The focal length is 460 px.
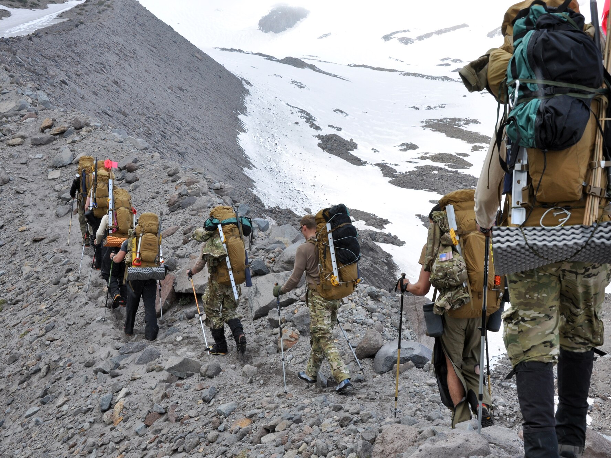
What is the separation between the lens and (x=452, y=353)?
13.8ft

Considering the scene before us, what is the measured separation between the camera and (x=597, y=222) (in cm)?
239

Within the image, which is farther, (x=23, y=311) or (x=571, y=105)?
(x=23, y=311)

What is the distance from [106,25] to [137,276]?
102 feet

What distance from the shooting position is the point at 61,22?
31.2 meters

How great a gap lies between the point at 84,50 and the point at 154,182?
18148mm

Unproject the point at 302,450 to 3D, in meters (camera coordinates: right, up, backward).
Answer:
(-0.02, -2.05, -4.27)

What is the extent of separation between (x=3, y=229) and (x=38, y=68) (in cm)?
1242

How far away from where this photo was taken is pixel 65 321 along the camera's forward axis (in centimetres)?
901

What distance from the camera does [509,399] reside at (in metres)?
6.81

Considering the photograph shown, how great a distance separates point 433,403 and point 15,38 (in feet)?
93.3

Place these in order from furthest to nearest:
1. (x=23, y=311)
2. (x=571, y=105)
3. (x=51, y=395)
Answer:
(x=23, y=311)
(x=51, y=395)
(x=571, y=105)

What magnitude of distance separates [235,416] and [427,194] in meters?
25.3

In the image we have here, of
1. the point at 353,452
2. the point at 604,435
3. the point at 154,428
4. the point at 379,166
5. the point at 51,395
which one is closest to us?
the point at 353,452

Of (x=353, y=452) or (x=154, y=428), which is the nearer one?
(x=353, y=452)

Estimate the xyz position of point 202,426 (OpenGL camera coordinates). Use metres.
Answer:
(-1.20, -2.31, -5.45)

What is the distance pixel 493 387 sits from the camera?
23.1 ft

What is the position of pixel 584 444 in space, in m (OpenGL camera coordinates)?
(1.72, -1.33, -2.82)

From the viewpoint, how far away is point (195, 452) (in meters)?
5.00

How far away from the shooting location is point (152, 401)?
6.33 metres

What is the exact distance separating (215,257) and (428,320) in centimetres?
365

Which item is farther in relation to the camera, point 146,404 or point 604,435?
point 146,404

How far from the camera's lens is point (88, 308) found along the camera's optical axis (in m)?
9.31
